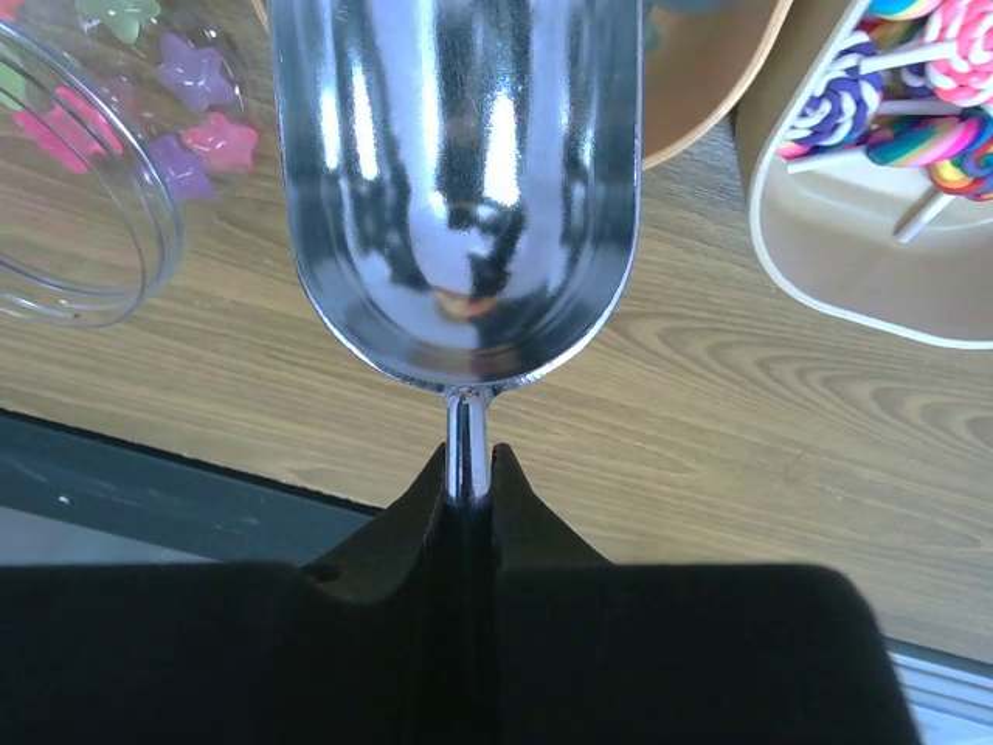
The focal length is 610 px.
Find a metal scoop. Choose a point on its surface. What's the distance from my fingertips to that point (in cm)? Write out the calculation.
Where the fingertips would meet: at (475, 456), depth ≈ 14.9 cm
Metal scoop: at (460, 135), depth ≈ 9.2 cm
Ahead = object depth − fingertip depth = 9.2 − 14.9 = -5.7 cm
Right of the fingertips ≈ 0.0 cm
Down from the fingertips ≈ -5.6 cm
Total distance = √(ahead² + right² + down²) = √((-5.7)² + 0.0² + (-5.6)²) = 8.0 cm
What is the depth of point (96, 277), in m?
0.25
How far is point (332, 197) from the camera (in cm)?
9.8
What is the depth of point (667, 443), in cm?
27.4
